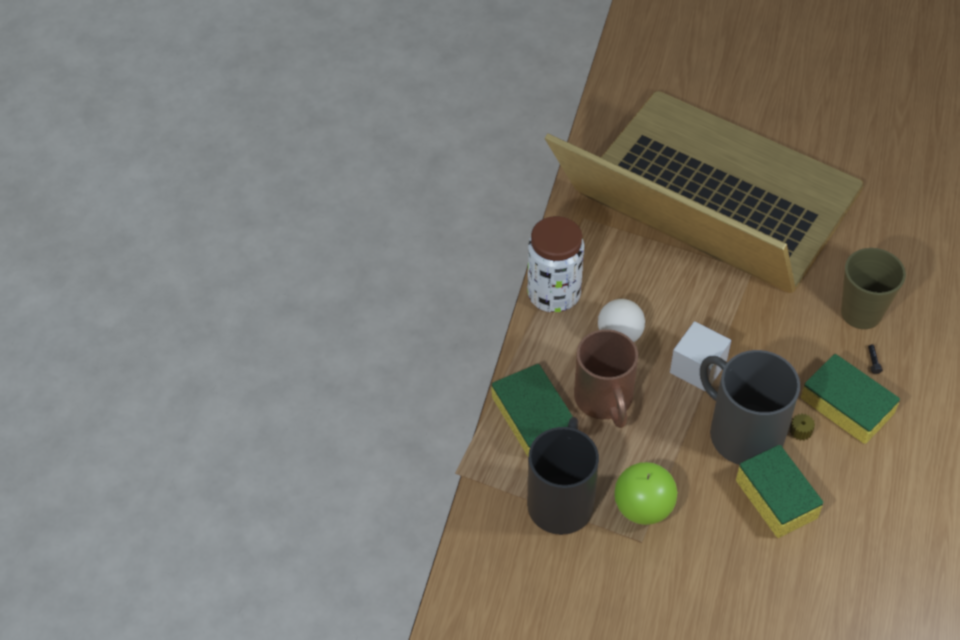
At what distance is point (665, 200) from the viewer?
1.736m

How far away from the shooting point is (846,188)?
1.937 meters

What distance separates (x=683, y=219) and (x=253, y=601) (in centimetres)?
96.4

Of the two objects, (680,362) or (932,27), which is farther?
(932,27)

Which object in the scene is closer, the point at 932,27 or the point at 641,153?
the point at 641,153

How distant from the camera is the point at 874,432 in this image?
1717mm

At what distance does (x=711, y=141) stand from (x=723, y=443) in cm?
48.6

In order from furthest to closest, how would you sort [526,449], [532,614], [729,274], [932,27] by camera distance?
1. [932,27]
2. [729,274]
3. [526,449]
4. [532,614]

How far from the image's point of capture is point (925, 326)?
5.966 feet

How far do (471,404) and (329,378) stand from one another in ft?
0.823

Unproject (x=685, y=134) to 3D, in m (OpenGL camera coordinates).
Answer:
(0.279, 0.252, -1.998)

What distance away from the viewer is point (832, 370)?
1.742 meters

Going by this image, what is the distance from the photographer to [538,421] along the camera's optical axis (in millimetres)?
1707

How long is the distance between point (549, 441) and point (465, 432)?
84.6cm

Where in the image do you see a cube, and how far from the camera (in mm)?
(695, 353), 1736 mm

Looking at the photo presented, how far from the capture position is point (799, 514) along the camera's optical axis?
162.5 cm

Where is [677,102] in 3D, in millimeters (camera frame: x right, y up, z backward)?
(273, 301, -2034)

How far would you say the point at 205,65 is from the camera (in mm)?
2989

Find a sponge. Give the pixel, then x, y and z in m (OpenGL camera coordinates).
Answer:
(850, 398), at (0.433, -0.092, -1.719)
